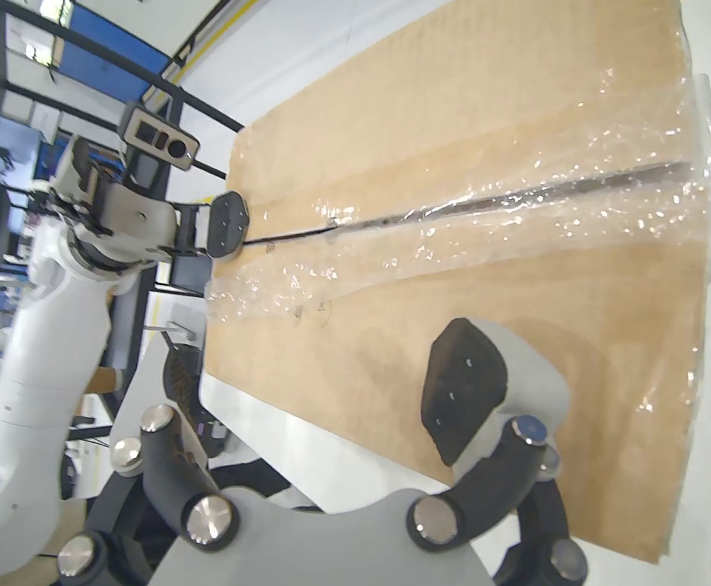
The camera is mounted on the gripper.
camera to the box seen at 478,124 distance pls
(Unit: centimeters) 14.0 centimeters
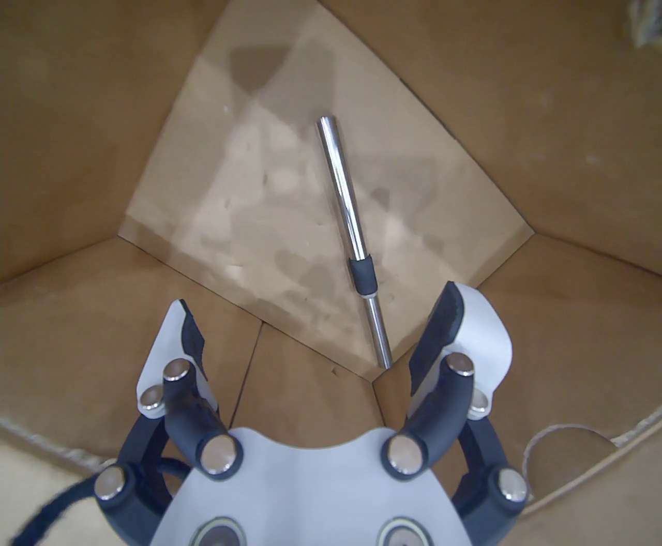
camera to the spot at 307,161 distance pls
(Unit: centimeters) 18.0 centimeters
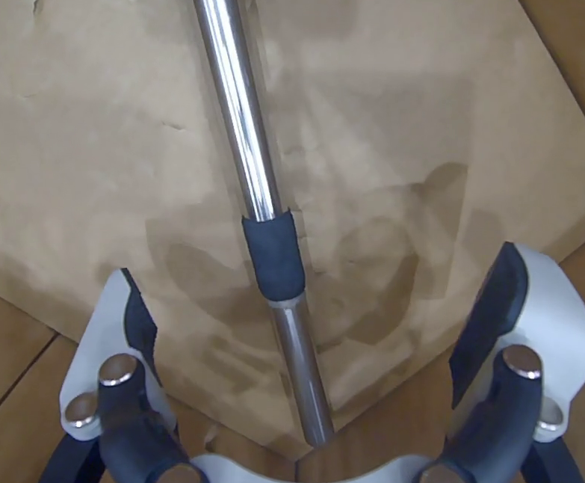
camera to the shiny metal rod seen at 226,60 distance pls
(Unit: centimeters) 10.8 centimeters
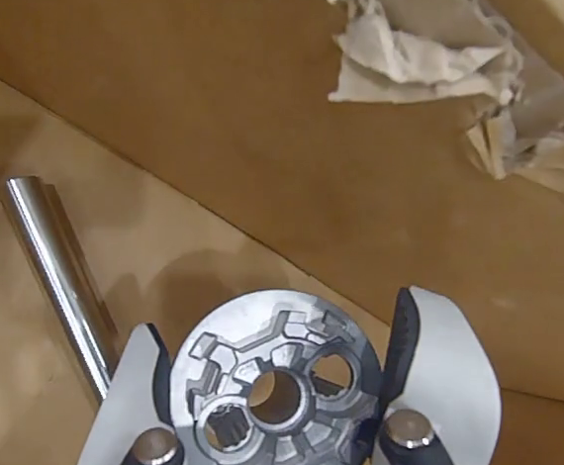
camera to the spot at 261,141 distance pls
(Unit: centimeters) 12.6 centimeters
